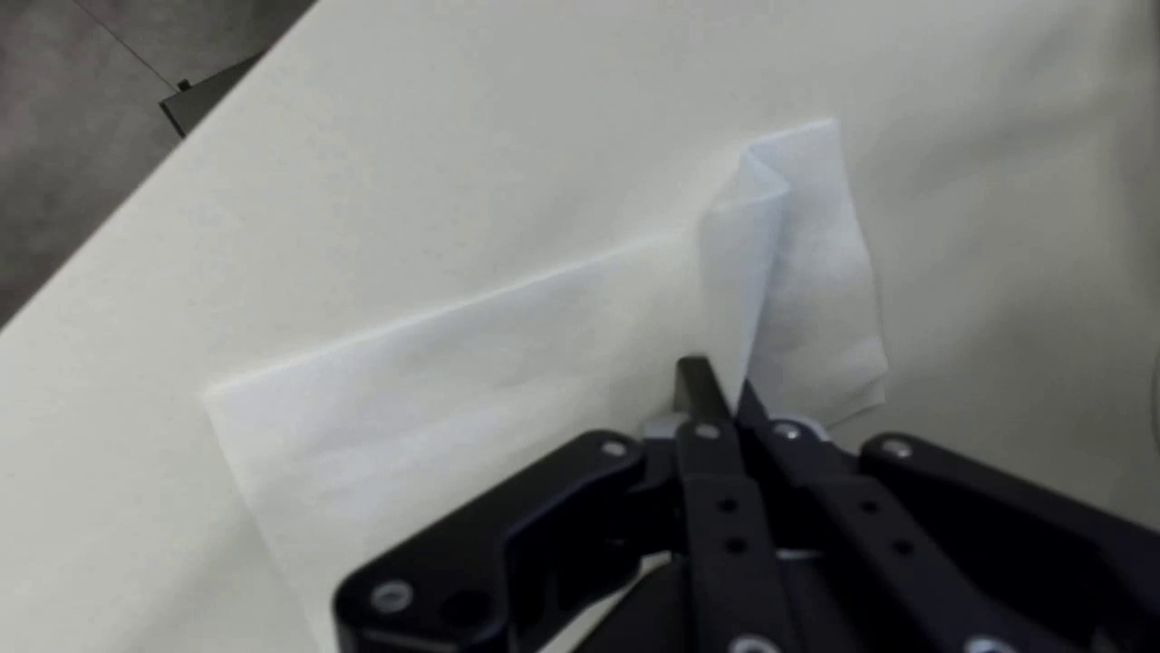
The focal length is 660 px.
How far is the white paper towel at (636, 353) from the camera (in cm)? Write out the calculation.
Physical size: about 17.2 cm
Edges: (259, 524), (865, 250)
Size in pixels = sqrt((865 - 259)^2 + (524 - 250)^2) = 665 px
Distance from the camera = focal length * physical size / size in pixels = 660 * 17.2 / 665 = 17.1 cm
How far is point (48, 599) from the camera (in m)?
0.16
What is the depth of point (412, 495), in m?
0.17
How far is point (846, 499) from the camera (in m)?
0.10
